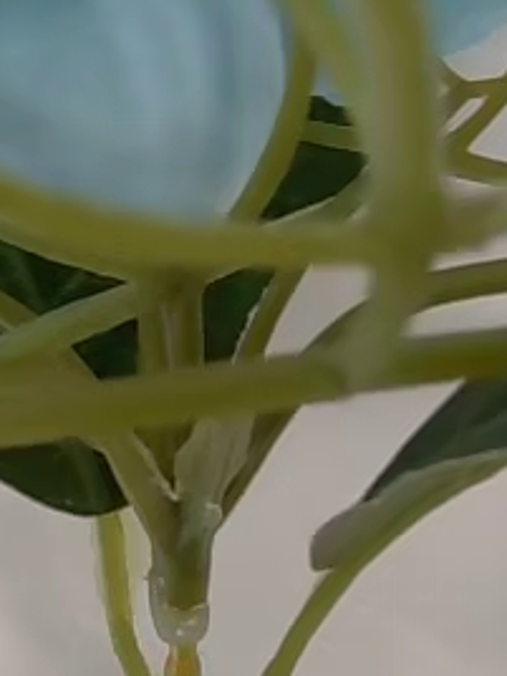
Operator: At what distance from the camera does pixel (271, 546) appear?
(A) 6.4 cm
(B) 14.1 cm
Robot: B
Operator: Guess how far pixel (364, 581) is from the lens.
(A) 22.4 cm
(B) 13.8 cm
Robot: B
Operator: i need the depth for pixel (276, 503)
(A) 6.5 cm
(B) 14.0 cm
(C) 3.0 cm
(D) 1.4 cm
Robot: B
